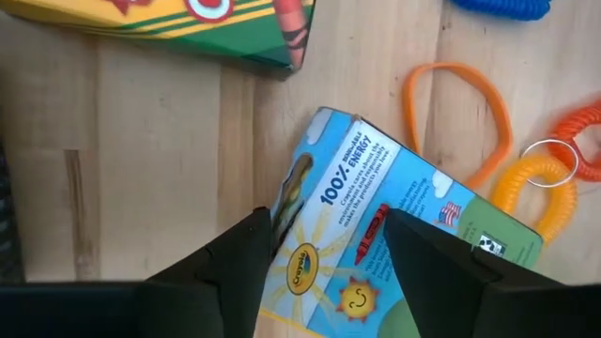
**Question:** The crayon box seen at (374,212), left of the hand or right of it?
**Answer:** right

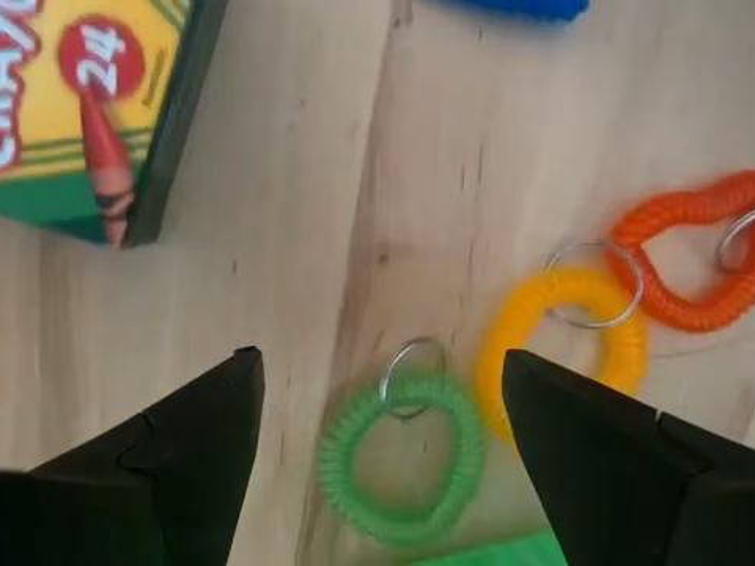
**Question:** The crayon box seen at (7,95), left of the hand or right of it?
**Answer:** left

